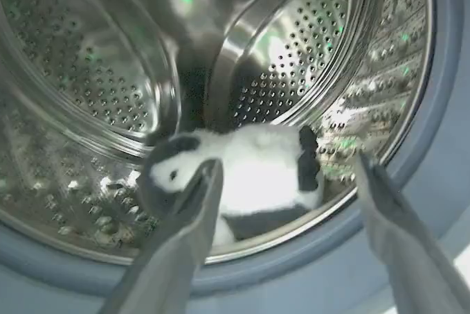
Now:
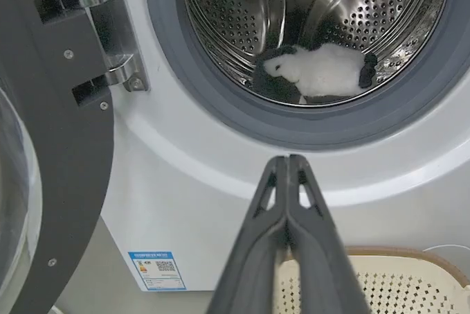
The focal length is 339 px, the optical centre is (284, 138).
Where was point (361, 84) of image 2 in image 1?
[304, 188]
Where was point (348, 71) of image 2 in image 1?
[281, 169]
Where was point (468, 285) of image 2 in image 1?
out of view
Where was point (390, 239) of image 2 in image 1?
out of view
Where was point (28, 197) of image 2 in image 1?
out of view
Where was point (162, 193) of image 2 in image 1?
out of view
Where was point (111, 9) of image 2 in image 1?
out of view
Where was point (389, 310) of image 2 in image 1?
out of view
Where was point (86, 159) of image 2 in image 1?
out of view
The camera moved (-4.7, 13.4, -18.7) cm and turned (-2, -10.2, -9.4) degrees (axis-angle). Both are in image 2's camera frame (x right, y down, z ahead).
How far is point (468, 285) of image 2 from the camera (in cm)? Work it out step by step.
Same point in image 1: out of view, so can't triangulate
Estimated depth: about 43.8 cm
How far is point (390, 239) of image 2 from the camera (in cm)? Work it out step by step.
Same point in image 1: out of view, so can't triangulate
Estimated depth: about 49.7 cm
